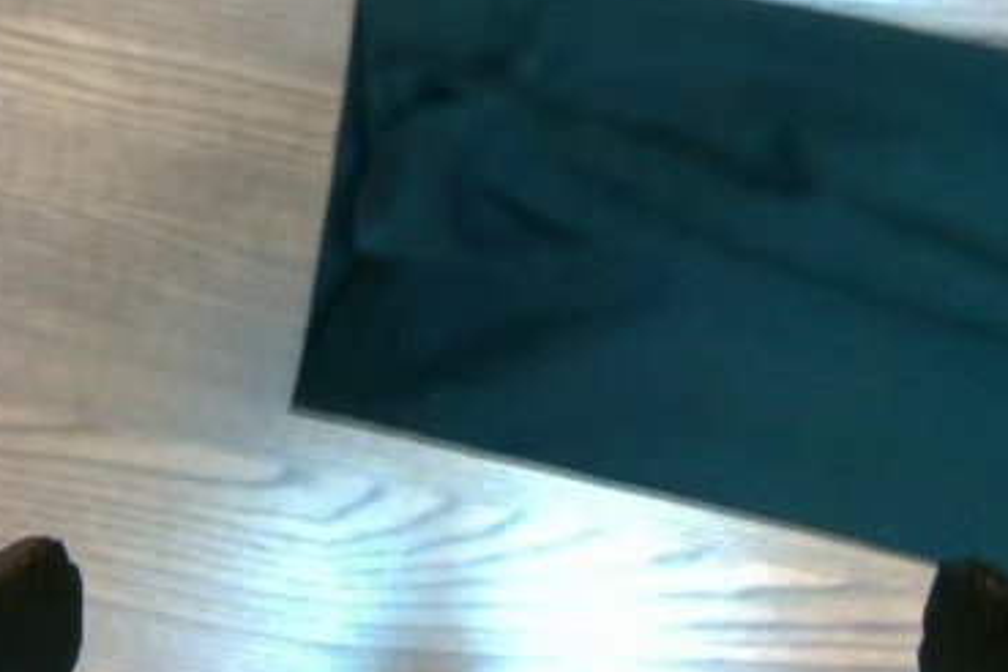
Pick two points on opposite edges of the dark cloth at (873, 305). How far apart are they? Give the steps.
True size ≈ 21.1 cm
Endpoints: (836, 530), (919, 34)
Size in pixels = √((919 − 836)² + (530 − 34)²) = 503 px
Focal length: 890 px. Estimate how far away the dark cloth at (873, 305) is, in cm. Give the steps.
Distance = focal length × true size / size in pixels = 890 × 21.1 / 503 = 37.3 cm
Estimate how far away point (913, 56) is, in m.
0.347
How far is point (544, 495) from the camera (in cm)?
38.5
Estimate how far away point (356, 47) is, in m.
0.347
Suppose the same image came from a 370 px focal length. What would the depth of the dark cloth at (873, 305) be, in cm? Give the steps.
Distance = focal length × true size / size in pixels = 370 × 21.1 / 503 = 15.5 cm
